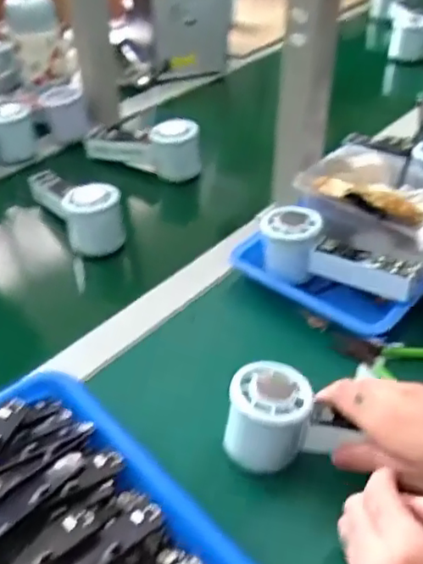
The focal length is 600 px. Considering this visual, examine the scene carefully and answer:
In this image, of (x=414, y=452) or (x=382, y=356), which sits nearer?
(x=414, y=452)

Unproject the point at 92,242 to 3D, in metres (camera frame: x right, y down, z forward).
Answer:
(-0.125, -0.041, 0.634)

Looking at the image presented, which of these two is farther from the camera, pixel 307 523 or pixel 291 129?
pixel 291 129

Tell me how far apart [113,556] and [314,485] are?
0.496 feet

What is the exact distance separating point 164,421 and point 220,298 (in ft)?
0.41

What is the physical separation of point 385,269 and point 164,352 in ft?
0.70

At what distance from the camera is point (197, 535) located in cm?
38.3

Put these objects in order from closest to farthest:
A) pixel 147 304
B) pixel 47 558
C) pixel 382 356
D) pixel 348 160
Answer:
pixel 47 558 → pixel 382 356 → pixel 147 304 → pixel 348 160

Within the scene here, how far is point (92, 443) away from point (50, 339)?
0.81 metres

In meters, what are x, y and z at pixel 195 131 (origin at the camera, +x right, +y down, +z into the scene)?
(-0.019, -0.179, 0.723)

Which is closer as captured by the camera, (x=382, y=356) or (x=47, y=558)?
(x=47, y=558)

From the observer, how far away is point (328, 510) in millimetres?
423

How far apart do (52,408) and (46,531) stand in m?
0.10

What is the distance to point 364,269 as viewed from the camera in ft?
1.78

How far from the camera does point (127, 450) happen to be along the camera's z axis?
16.81 inches

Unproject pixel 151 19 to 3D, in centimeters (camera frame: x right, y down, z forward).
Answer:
(-10.0, -43.2, 100.7)

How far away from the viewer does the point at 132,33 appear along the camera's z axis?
103.9 cm

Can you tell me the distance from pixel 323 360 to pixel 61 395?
225mm

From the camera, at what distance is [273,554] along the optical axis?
426 millimetres

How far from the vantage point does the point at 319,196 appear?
23.84 inches

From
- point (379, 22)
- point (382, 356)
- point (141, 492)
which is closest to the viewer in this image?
point (141, 492)

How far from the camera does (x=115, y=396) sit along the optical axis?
1.780 feet

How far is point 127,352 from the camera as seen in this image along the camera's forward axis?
0.56 meters
